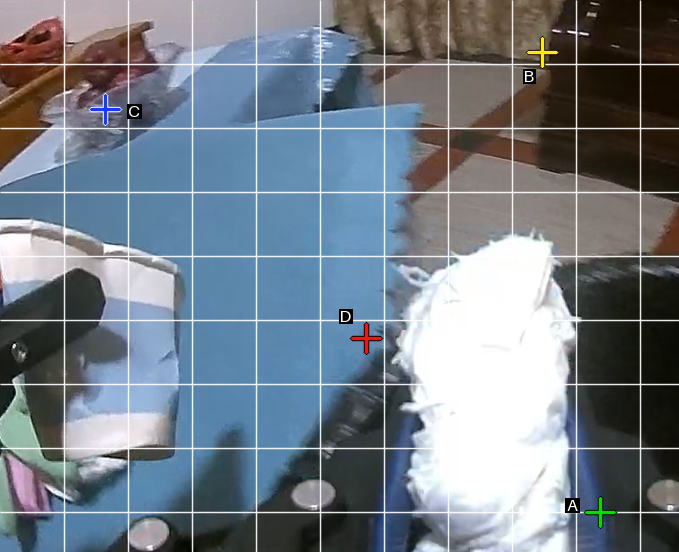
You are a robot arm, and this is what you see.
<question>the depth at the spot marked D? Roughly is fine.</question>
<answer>I'd say 0.34 m.</answer>
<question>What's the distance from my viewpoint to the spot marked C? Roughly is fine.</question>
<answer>0.75 m or so.</answer>
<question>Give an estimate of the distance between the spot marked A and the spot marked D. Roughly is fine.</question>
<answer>Just about 0.27 m.</answer>
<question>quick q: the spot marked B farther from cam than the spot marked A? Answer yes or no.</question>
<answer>Yes.</answer>
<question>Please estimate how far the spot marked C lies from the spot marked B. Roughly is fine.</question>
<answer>The distance is about 1.82 m.</answer>
